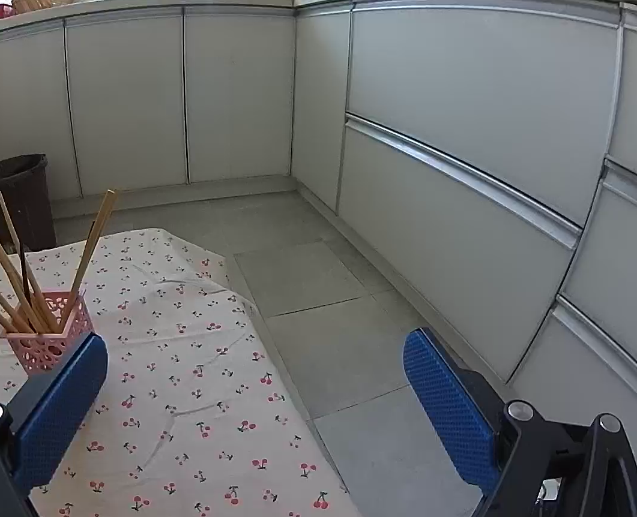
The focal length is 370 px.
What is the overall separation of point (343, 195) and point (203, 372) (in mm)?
810

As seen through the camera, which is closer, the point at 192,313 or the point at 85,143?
the point at 192,313

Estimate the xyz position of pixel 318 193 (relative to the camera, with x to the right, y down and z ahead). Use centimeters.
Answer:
(0.2, -22.1, 125.1)

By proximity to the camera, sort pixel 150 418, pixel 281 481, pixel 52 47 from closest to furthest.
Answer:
pixel 281 481 → pixel 150 418 → pixel 52 47

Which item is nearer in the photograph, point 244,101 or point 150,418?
point 150,418

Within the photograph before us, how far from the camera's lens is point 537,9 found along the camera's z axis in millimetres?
400

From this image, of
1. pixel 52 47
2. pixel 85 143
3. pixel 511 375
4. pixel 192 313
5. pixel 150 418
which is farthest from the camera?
pixel 85 143

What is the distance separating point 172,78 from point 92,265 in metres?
0.829

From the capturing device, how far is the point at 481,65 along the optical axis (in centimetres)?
54.3

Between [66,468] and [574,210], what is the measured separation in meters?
0.697

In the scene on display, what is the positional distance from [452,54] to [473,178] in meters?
0.239

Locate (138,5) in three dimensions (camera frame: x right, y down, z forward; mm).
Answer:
(-535, -801, 864)

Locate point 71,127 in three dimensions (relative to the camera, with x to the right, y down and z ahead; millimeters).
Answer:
(-810, -435, 976)

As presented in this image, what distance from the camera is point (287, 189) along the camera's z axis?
1490 mm

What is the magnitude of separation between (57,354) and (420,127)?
0.751 meters

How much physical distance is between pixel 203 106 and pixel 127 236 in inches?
29.41

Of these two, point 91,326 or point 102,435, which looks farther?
point 91,326

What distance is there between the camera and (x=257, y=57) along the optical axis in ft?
3.746

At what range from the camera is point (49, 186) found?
1.036 m

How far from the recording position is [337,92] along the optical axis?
1004 millimetres

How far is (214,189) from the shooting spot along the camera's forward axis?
1351mm

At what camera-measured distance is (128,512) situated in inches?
9.02

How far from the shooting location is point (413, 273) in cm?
86.2
